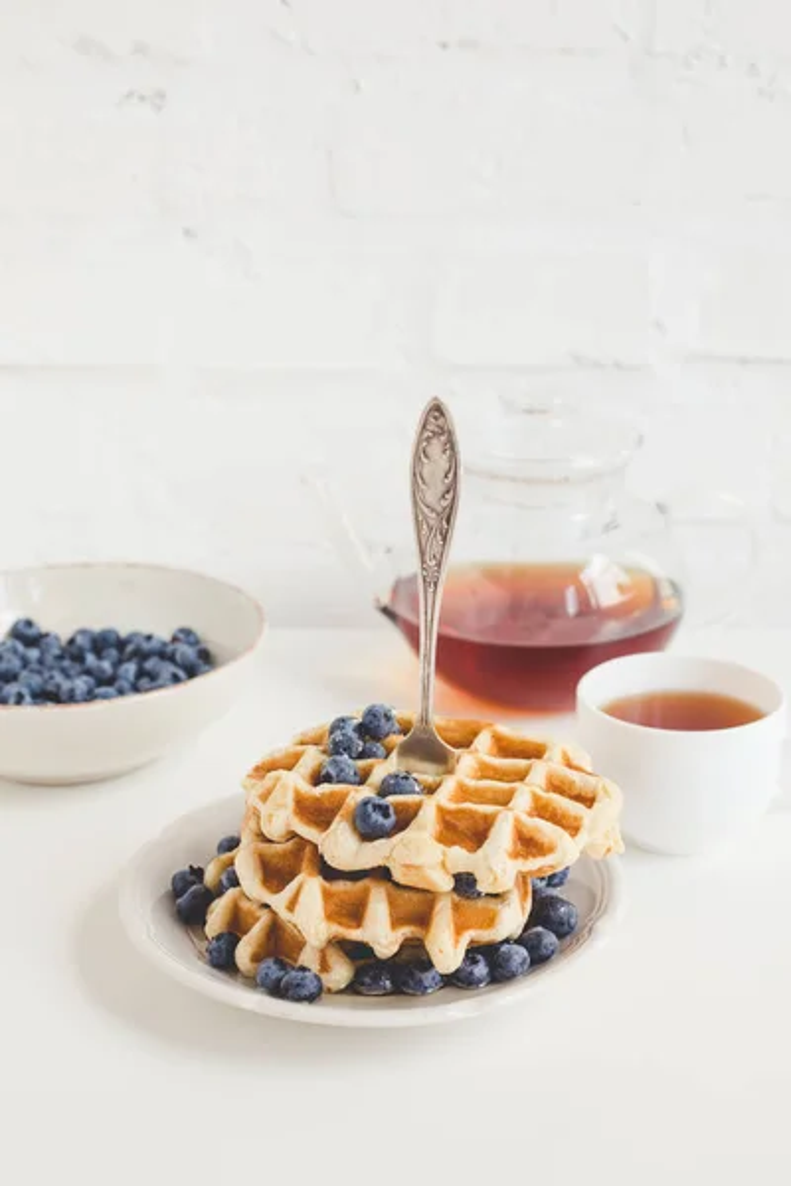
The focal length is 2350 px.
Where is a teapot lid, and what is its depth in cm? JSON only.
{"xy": [552, 443], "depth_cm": 105.5}
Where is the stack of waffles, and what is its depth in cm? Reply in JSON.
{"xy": [416, 860], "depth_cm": 78.1}
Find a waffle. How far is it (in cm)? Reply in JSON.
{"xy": [453, 809], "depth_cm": 80.4}
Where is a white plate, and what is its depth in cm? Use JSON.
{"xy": [347, 1005], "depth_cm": 78.3}
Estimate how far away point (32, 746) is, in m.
0.932
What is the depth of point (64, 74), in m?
1.136
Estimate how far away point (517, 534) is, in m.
1.049
